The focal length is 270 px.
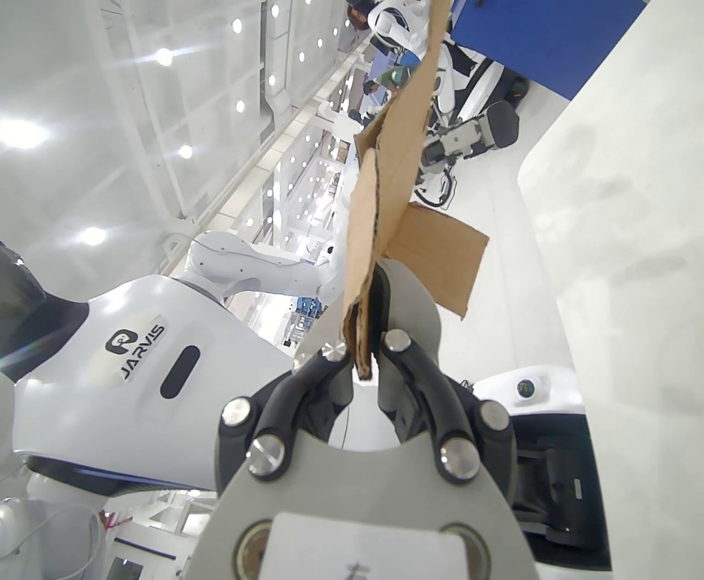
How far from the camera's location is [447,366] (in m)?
1.825

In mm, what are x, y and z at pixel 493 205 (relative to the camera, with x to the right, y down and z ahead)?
(971, -562, 2005)

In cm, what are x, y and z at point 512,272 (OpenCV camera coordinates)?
(86.4, -4.4, 155.6)

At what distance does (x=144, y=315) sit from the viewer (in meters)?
0.331

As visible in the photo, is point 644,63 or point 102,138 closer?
point 644,63

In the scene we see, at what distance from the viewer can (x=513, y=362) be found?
1305 millimetres

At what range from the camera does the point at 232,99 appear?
15.952 feet

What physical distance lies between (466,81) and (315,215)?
15.994ft

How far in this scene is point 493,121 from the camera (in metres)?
0.313

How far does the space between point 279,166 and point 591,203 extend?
6906 mm

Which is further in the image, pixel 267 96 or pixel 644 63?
pixel 267 96

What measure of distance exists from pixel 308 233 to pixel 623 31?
637.5 cm

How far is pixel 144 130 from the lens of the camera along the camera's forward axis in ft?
12.180

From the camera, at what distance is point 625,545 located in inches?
7.94

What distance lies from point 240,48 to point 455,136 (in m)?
6.299

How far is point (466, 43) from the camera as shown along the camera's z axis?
3.438 feet

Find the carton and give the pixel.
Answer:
(385, 181)

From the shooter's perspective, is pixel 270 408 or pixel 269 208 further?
pixel 269 208
